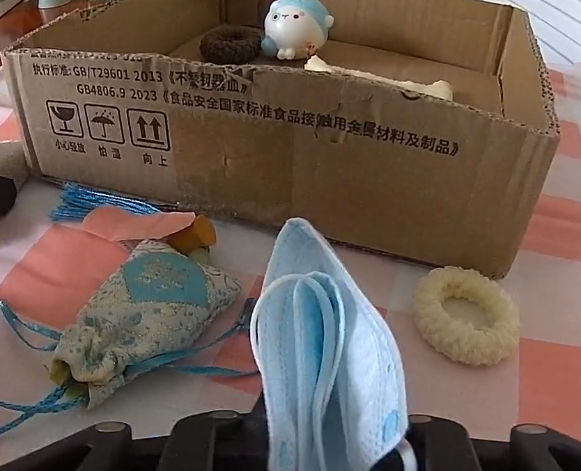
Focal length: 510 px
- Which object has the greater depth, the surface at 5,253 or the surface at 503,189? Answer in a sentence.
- Checking the surface at 5,253 against the surface at 503,189, the farther from the camera turns out to be the surface at 5,253.
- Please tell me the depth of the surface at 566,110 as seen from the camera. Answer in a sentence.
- The distance between the lens and the surface at 566,110 is 362 millimetres.
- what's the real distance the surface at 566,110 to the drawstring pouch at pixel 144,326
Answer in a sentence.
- The 3D distance between the surface at 566,110 and the drawstring pouch at pixel 144,326 comes to 354 millimetres.
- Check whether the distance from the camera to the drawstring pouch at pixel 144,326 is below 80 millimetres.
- no
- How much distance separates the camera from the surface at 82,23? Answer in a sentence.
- In this image, the depth of the surface at 82,23 is roughly 266 millimetres.
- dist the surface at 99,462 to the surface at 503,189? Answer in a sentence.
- As the crow flies, the surface at 99,462 to the surface at 503,189 is 165 millimetres.
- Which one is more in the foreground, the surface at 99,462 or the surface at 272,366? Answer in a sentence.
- Comparing the surface at 99,462 and the surface at 272,366, the smaller distance from the camera belongs to the surface at 99,462.
